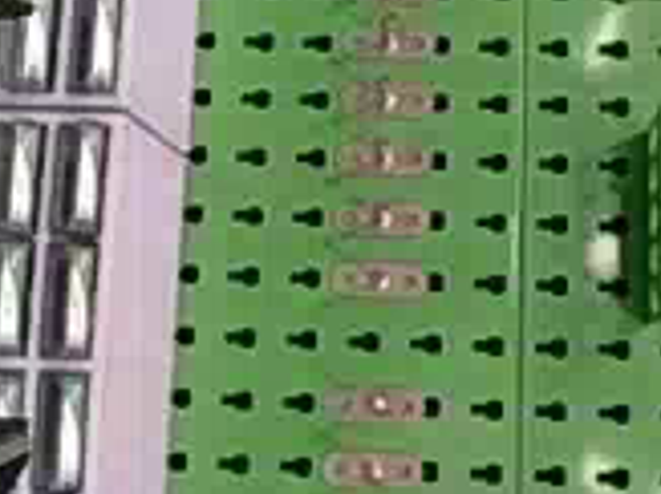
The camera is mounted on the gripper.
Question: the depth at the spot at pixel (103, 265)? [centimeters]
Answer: About 58.0 cm.

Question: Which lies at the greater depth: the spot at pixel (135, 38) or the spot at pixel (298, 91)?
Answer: The spot at pixel (298, 91).

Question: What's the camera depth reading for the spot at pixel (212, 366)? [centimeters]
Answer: About 72.2 cm.

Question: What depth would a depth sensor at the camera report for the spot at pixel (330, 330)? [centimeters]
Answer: About 71.3 cm.

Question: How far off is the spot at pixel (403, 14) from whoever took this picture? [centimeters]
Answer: About 73.6 cm.

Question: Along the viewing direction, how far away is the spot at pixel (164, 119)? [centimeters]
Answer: About 68.1 cm.

